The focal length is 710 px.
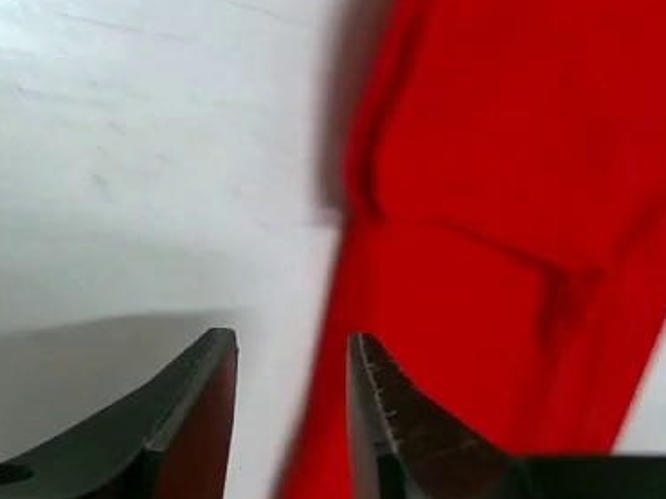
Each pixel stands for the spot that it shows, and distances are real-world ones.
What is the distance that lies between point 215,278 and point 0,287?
0.050m

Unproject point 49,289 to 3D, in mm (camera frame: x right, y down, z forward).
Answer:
(-58, 8, 143)

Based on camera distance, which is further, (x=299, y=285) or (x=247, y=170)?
(x=299, y=285)

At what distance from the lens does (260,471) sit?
20.0 centimetres

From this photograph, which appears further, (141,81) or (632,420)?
(632,420)

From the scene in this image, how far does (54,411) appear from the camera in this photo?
0.497ft

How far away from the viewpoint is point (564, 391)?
1.009 feet

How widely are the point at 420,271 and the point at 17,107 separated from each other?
0.412ft

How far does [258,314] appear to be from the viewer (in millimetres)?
182

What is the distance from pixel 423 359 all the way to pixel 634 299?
14.8cm

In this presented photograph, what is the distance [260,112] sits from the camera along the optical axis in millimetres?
165

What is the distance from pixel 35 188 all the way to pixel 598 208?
0.687ft

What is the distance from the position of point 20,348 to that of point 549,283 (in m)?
0.196

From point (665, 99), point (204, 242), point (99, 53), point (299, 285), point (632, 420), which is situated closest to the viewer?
point (99, 53)

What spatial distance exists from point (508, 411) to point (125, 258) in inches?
7.16

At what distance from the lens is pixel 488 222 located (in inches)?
9.08

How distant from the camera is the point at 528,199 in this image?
24.0cm

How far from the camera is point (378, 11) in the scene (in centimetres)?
18.0

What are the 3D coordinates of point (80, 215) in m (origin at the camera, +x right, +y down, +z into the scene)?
(-0.052, -0.007, 0.143)

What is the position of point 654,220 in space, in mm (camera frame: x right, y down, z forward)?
(141, -12, 313)

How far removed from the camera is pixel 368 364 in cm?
12.0

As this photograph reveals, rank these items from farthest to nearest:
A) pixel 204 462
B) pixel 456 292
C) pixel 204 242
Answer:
pixel 456 292 → pixel 204 242 → pixel 204 462
